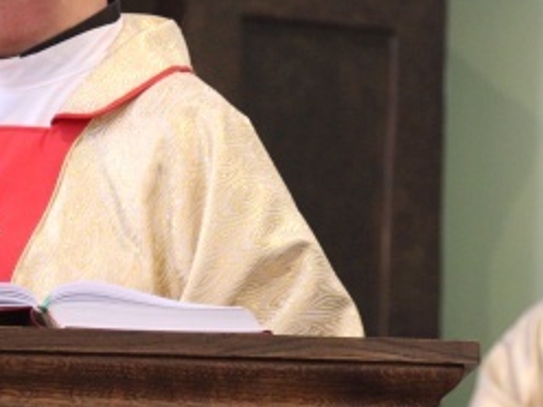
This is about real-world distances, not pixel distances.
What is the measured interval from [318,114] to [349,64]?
17 centimetres

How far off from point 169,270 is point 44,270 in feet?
0.71

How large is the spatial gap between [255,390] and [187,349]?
0.11 meters

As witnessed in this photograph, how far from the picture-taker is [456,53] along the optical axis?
51.6ft

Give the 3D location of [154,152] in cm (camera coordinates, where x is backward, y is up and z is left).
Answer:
(-786, 7, 17)

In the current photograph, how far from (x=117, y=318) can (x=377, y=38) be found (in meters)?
7.86

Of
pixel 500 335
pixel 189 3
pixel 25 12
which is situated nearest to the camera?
pixel 25 12

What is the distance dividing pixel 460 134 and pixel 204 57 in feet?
7.94

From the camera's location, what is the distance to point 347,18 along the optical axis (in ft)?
45.7

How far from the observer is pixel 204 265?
7440 mm

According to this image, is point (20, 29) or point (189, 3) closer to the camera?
point (20, 29)

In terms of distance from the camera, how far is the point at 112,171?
796 centimetres

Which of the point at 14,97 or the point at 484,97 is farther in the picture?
the point at 484,97

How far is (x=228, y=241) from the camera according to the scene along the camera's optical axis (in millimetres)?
7502

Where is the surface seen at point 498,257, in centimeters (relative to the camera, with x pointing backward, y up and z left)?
(-1580, -15, -65)

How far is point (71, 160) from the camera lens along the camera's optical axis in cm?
807

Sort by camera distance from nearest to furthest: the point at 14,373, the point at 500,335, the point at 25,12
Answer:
1. the point at 14,373
2. the point at 25,12
3. the point at 500,335

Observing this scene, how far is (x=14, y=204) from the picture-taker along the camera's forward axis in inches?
317

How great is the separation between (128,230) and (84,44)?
563mm

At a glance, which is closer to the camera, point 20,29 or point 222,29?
point 20,29

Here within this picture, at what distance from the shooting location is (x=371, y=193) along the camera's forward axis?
1400cm

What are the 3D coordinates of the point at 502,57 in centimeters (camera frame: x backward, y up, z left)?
(-1570, 41, -65)

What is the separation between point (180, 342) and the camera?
19.1 ft
